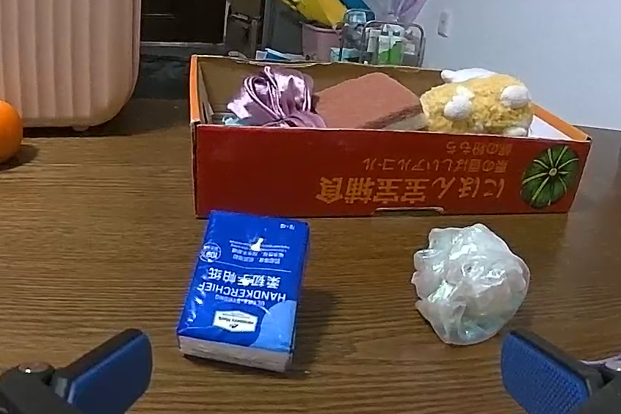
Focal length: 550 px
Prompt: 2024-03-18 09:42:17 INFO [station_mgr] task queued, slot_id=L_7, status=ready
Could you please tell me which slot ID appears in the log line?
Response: L_7

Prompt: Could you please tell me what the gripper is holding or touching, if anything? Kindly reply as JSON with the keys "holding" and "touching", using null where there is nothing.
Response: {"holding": null, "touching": null}

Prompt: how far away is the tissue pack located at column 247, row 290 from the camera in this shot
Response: 25.7 centimeters.

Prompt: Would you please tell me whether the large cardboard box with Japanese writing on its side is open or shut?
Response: Open at the top

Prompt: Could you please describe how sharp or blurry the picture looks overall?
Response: Slightly soft, but mostly clear

